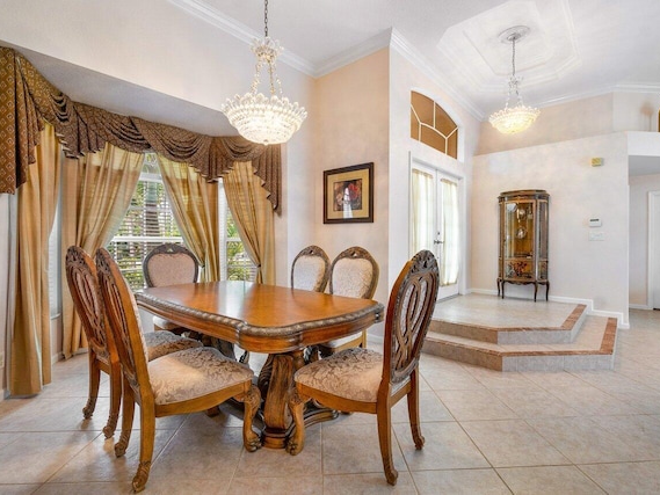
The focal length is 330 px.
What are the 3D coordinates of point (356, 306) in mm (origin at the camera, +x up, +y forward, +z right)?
(-359, 2011, 165)

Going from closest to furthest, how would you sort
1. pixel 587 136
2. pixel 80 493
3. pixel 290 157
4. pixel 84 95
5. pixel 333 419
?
pixel 80 493
pixel 333 419
pixel 84 95
pixel 290 157
pixel 587 136

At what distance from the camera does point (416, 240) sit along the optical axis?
4.26m

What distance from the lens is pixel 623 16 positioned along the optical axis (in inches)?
128

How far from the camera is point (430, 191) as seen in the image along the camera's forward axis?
4567 millimetres

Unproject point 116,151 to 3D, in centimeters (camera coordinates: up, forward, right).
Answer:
(102, 360, -225)

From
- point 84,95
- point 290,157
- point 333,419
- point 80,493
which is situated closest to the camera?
point 80,493

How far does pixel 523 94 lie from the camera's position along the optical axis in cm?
500

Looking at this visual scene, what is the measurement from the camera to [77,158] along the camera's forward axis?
10.5 feet

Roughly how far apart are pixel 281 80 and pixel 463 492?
13.3 ft

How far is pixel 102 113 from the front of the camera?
3325mm

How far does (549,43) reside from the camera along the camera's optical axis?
3.80 meters

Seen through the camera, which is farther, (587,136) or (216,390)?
(587,136)

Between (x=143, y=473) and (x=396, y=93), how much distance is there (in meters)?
3.85

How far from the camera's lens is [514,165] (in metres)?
5.17

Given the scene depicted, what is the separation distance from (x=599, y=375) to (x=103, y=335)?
3.81 m

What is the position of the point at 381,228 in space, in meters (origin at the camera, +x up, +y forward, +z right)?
(0.21, 3.70, 0.58)

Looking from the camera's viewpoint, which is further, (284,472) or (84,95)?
(84,95)

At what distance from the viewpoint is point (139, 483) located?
1.52 meters

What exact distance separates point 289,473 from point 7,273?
7.97 ft

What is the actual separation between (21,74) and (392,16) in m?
3.12

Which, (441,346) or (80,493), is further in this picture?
(441,346)

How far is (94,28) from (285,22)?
167 cm
